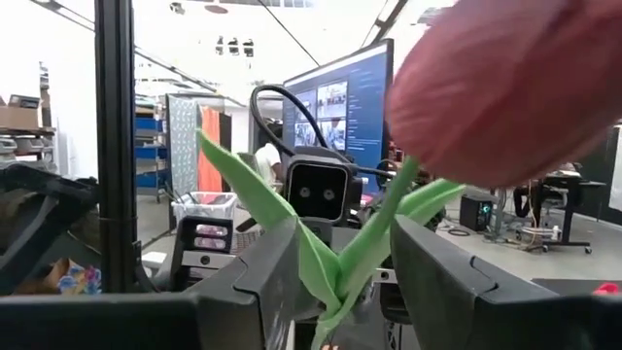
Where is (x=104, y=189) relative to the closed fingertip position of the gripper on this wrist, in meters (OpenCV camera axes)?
(-0.282, -0.003, 0.291)

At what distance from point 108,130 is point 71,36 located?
169.08 inches

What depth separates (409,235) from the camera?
3.60 inches

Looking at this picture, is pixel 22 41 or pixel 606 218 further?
pixel 606 218

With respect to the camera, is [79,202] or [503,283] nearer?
[503,283]

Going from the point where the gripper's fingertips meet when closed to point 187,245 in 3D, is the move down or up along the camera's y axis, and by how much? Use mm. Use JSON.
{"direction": "down", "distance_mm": 29}

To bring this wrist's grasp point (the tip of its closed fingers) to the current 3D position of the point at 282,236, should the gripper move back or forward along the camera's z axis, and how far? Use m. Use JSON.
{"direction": "back", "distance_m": 0.023}

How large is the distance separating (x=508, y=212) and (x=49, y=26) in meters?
6.340

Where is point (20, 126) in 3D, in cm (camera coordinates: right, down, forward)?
(-272.4, -46.1, 286.9)

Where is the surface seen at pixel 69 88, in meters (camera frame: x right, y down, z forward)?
(-2.783, -0.992, 3.506)

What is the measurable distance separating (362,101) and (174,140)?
3.628 metres

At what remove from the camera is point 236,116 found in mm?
4843

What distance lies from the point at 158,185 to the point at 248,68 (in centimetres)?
234.4

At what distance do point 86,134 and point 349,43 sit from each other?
332.7 centimetres

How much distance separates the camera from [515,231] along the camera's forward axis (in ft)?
13.962

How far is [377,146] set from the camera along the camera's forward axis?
2.435ft

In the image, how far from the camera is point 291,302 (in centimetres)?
9.5

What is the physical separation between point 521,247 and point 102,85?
4.716 metres

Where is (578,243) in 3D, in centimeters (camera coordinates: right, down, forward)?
(335.3, 85.1, 397.2)

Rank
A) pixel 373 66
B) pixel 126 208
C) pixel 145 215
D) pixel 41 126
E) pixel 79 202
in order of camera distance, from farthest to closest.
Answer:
pixel 145 215, pixel 41 126, pixel 373 66, pixel 79 202, pixel 126 208

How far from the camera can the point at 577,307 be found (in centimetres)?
4.0

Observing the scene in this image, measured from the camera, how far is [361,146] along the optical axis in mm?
799

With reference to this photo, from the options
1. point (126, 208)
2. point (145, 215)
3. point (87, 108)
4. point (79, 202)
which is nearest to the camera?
point (126, 208)

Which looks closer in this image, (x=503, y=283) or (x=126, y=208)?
(x=503, y=283)

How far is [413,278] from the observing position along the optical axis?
9.0cm

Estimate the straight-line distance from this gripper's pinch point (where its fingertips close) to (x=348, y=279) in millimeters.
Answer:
29

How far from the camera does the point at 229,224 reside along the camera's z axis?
218 mm
